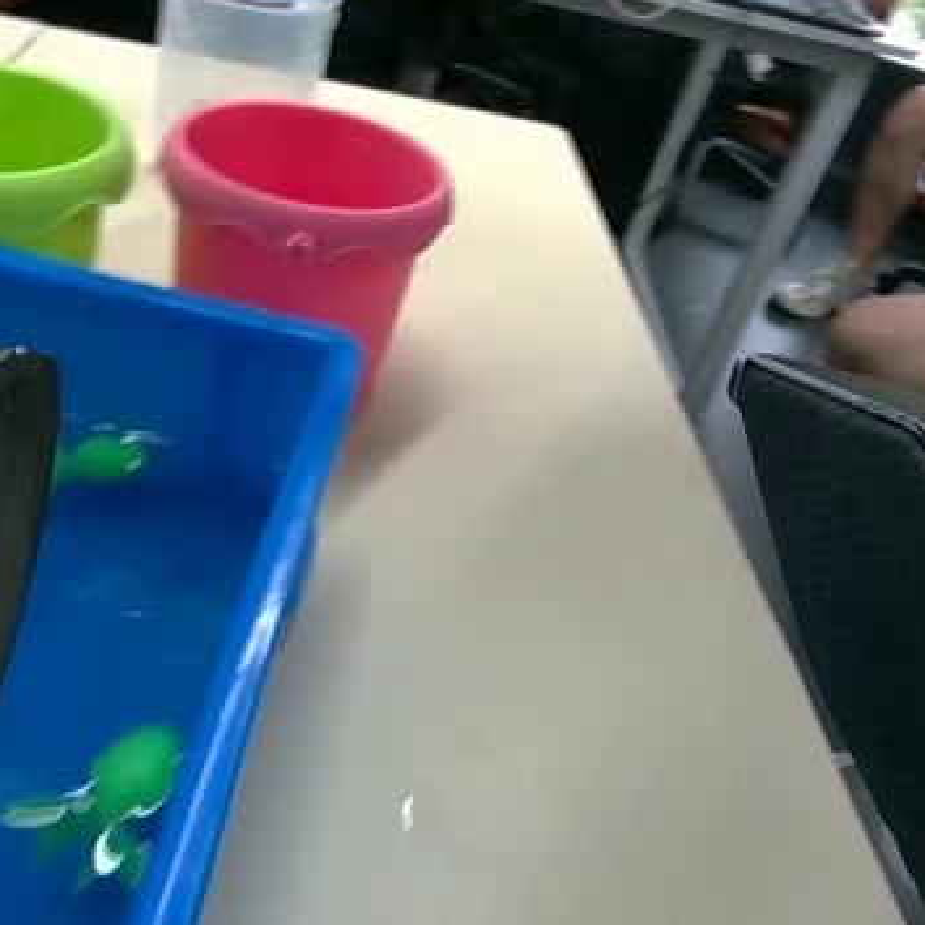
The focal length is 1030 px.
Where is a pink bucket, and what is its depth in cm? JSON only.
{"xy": [299, 236], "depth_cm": 35.3}
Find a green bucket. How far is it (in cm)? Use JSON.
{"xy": [48, 173], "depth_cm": 34.3}
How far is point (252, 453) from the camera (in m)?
0.325
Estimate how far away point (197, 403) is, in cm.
32.2
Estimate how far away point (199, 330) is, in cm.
31.0
